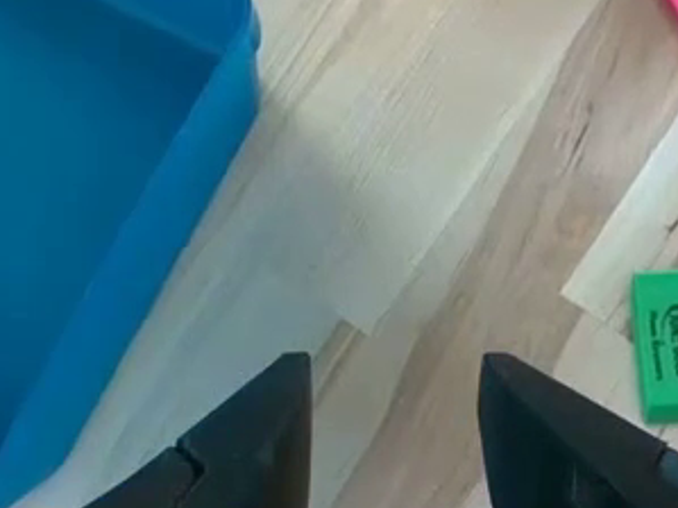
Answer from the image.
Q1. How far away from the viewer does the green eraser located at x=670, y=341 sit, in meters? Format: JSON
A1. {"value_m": 0.23}

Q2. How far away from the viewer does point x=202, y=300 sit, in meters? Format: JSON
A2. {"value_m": 0.25}

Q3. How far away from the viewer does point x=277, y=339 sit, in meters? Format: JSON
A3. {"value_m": 0.25}

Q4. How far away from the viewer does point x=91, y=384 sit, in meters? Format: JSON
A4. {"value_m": 0.23}

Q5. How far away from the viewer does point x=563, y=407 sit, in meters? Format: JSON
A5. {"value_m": 0.09}

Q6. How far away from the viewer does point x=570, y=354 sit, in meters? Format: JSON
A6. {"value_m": 0.24}

